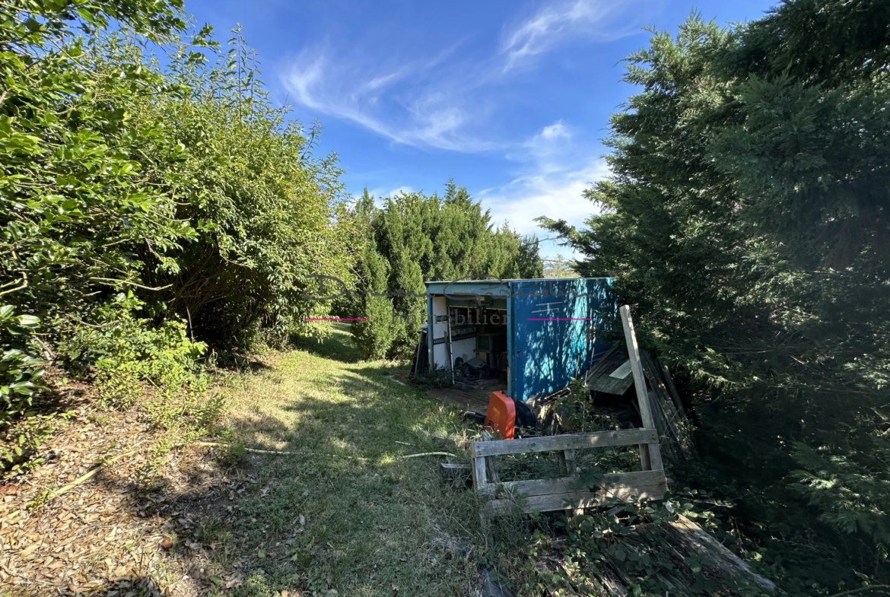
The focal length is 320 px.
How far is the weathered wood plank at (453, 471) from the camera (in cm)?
311.1
